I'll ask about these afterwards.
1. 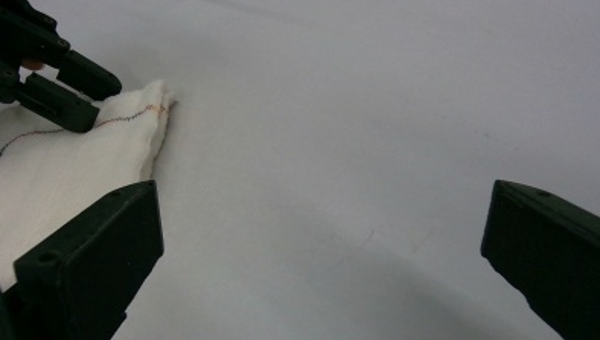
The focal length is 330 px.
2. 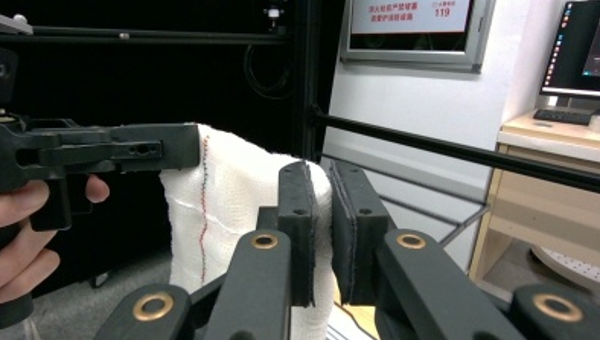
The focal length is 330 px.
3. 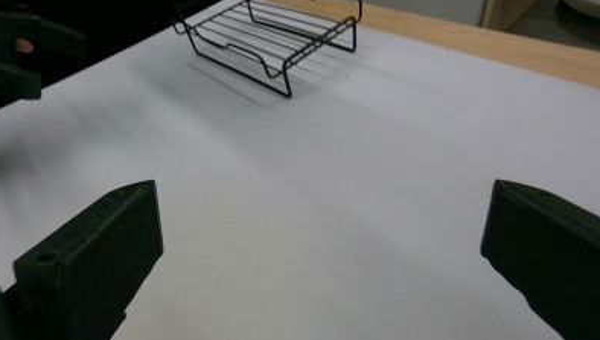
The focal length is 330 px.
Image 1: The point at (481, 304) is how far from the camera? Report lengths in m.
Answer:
0.122 metres from the camera.
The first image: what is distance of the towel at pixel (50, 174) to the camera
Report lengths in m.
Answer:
Somewhere near 0.184 metres.
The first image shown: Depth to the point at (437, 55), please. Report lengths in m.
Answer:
It's roughly 0.215 metres from the lens.
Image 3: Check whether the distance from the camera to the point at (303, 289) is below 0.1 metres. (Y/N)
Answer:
N
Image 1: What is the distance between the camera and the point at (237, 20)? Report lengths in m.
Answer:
Somewhere near 0.295 metres.
